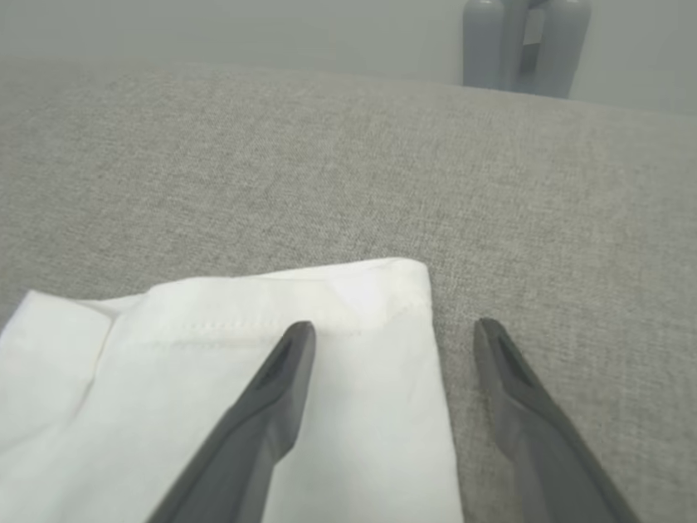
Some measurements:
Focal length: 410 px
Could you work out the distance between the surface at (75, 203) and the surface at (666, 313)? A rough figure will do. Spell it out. twenty-three centimetres
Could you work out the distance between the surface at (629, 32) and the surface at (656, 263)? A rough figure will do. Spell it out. thirty-four centimetres
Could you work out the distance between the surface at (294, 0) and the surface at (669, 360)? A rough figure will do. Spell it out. forty-seven centimetres
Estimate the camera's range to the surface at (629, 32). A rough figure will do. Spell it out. thirty-four centimetres
